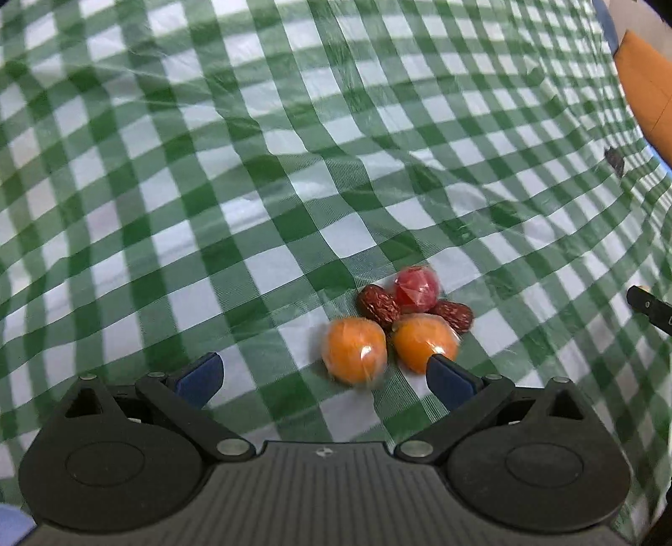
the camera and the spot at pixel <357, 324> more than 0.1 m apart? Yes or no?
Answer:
Yes.
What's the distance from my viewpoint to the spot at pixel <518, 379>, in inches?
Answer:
7.1 in.
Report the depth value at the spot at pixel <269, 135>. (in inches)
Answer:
10.2 in.
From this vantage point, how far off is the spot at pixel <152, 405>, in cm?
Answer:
7.3 cm.
